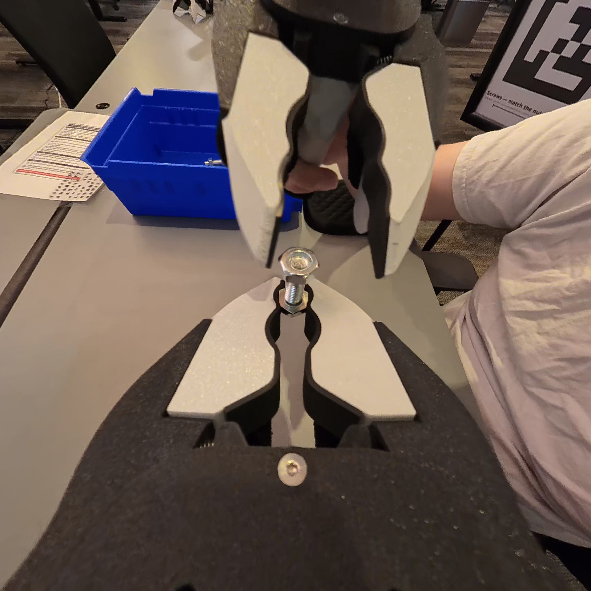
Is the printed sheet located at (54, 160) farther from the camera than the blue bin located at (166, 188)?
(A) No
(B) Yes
B
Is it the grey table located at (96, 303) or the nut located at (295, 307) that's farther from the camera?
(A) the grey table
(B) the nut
A
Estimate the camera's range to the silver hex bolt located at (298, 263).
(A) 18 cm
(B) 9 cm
B
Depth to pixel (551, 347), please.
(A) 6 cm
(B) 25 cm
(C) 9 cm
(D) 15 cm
B
